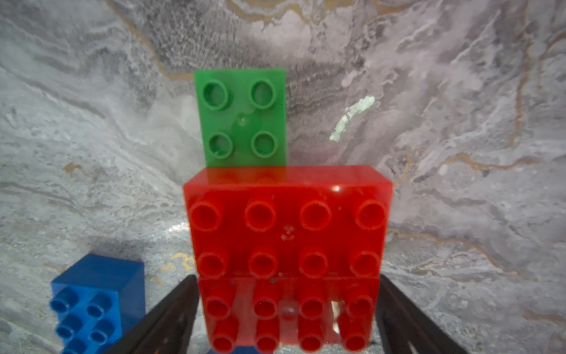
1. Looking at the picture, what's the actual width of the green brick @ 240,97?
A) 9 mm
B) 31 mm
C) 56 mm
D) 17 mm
B)
